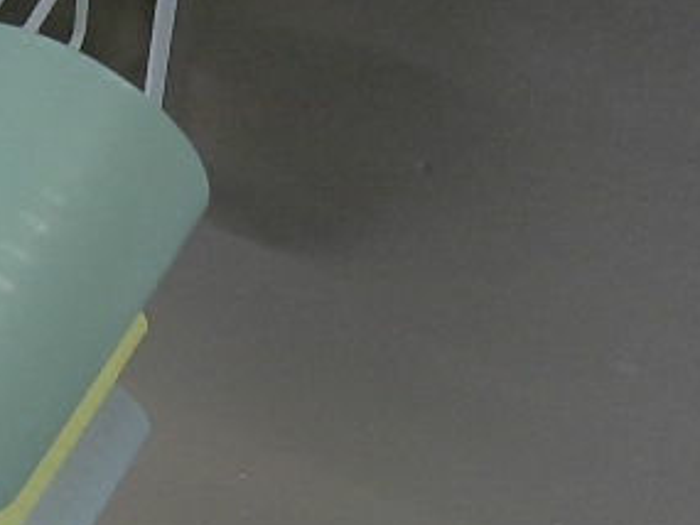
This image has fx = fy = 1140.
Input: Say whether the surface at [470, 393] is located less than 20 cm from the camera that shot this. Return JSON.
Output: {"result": false}
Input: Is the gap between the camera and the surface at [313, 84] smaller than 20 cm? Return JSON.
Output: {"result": false}
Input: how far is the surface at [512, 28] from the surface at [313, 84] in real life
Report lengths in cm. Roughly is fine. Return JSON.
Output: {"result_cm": 6}
